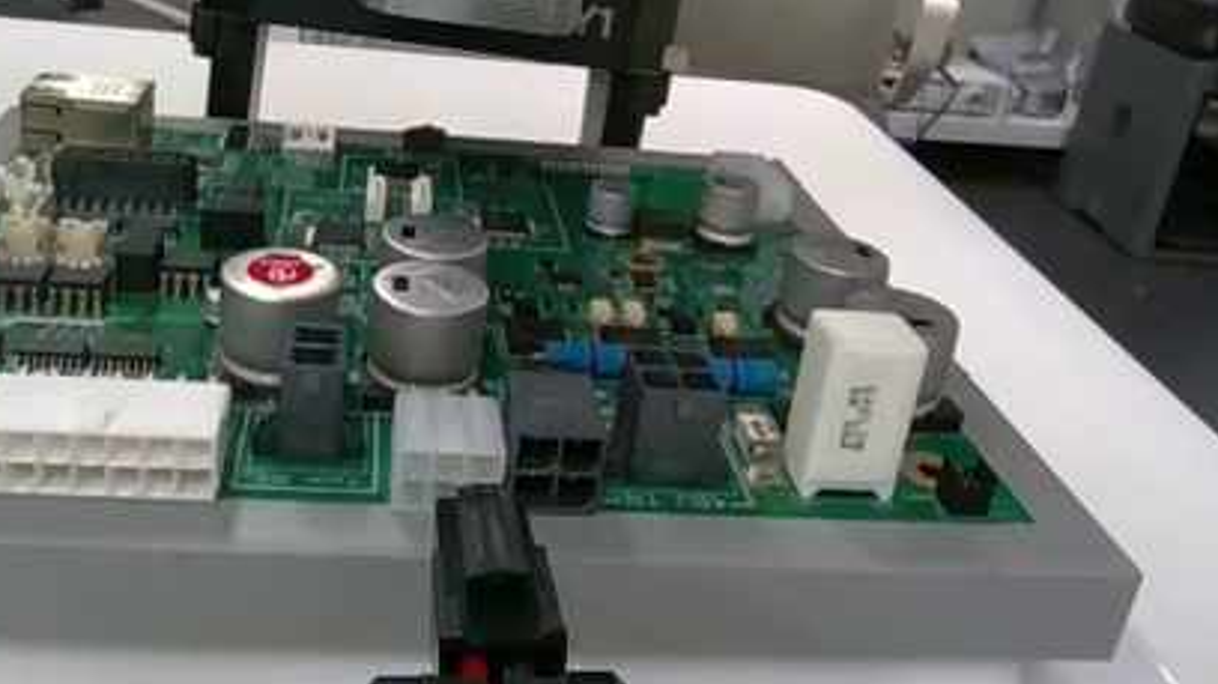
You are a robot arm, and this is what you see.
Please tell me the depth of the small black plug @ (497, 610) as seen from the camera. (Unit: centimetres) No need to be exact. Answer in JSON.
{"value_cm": 12}

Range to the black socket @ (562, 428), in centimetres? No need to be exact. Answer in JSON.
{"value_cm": 16}

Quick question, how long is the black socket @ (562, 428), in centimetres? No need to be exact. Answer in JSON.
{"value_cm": 2}

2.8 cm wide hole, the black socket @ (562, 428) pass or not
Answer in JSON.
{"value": true}

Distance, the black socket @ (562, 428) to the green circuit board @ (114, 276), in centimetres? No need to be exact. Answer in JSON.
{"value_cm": 9}

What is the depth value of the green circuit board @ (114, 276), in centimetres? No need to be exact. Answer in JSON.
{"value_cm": 21}

